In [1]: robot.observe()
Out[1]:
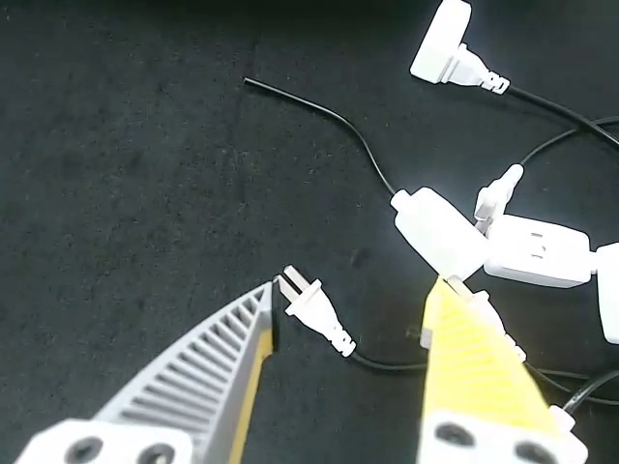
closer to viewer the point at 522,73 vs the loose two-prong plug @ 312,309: the loose two-prong plug @ 312,309
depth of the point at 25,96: 10.8 in
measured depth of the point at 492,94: 11.3 in
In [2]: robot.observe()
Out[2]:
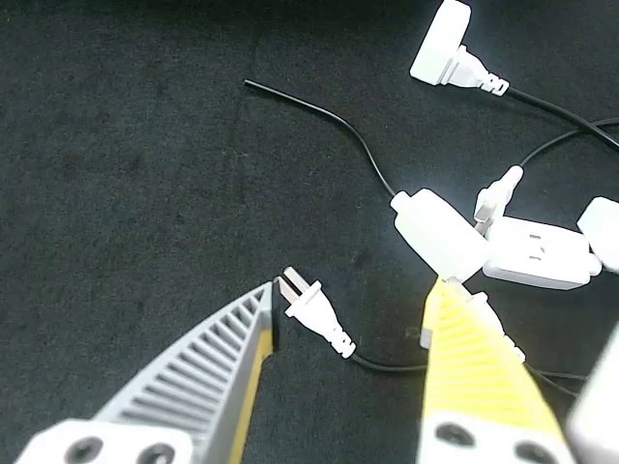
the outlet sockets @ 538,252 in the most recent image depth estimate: 9.0 in
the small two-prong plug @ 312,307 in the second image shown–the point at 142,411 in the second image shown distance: 5.7 in
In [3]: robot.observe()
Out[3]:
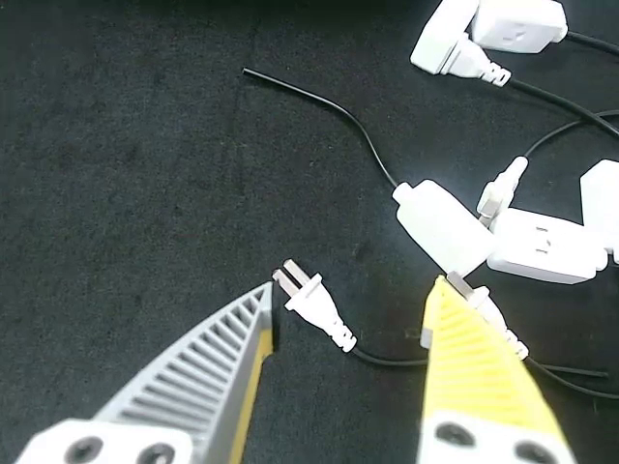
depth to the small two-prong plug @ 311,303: 8.6 in
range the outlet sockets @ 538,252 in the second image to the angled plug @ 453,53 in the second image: 5.1 in
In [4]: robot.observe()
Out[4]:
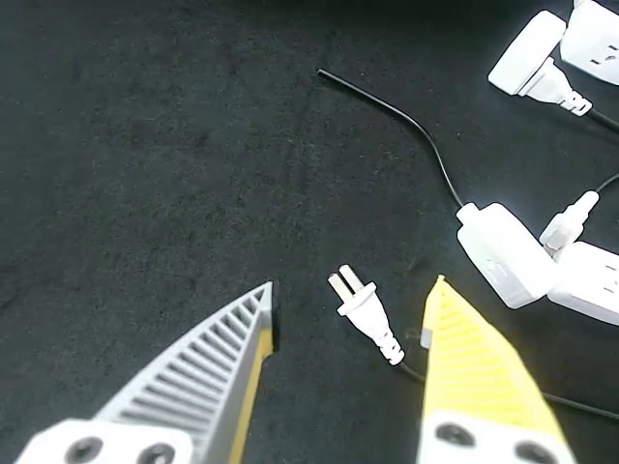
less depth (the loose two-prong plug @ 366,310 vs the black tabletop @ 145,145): the loose two-prong plug
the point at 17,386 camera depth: 8.3 in
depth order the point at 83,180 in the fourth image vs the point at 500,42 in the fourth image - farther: the point at 500,42 in the fourth image
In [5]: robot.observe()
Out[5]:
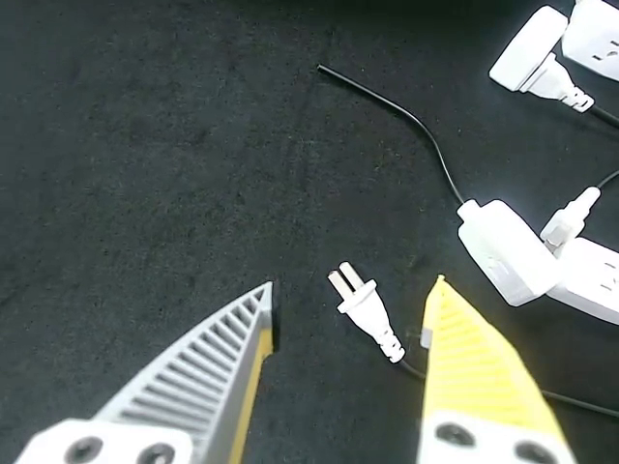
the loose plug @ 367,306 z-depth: 8.6 in
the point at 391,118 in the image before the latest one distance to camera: 10.6 in
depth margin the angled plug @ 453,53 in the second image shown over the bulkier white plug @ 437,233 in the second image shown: 1.7 in
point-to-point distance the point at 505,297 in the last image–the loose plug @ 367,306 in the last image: 2.8 in
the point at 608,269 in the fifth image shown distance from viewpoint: 8.6 in
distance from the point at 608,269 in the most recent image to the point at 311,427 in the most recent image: 6.5 in
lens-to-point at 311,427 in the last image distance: 8.2 in
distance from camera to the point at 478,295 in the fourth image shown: 9.2 in
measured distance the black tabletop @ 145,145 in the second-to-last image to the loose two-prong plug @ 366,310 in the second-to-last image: 6.2 in
